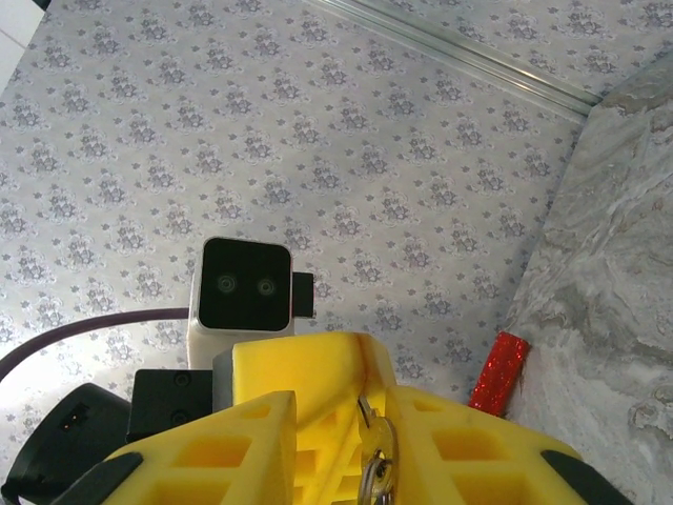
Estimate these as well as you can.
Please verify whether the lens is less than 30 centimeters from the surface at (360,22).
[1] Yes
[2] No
2

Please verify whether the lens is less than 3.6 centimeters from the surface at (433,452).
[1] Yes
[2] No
2

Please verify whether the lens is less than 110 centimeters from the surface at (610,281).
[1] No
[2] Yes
2

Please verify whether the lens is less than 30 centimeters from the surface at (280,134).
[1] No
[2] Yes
1

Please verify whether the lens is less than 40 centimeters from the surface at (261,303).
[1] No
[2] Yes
2

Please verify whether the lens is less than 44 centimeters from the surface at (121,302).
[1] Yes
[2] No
2

